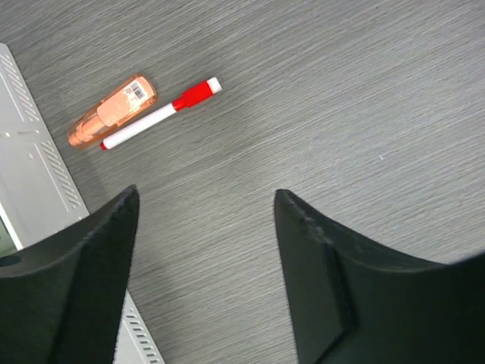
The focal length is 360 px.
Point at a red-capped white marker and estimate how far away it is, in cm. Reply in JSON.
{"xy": [203, 91], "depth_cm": 28.0}
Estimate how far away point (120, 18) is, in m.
0.292
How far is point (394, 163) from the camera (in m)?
0.282
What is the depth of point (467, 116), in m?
0.273
